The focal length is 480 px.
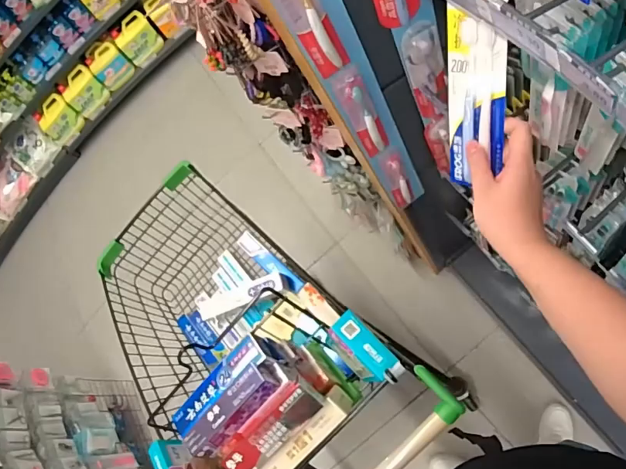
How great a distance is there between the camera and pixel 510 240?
0.417 metres

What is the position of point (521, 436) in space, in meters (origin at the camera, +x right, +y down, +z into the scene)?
(0.637, 0.650, 1.309)

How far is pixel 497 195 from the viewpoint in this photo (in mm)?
424

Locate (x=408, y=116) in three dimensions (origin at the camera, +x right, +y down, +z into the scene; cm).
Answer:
(15.4, -20.2, 78.3)

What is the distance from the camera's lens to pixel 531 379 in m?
1.355

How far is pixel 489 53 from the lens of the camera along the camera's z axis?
0.413 m

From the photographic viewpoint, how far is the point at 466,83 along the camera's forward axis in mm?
449

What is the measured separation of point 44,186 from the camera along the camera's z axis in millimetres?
2831

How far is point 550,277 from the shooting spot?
0.395m

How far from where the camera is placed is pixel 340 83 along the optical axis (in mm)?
626

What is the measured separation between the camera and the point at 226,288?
125.1cm

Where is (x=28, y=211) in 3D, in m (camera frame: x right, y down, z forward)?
(-2.058, -0.206, 2.920)

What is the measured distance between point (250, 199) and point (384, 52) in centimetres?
155.2
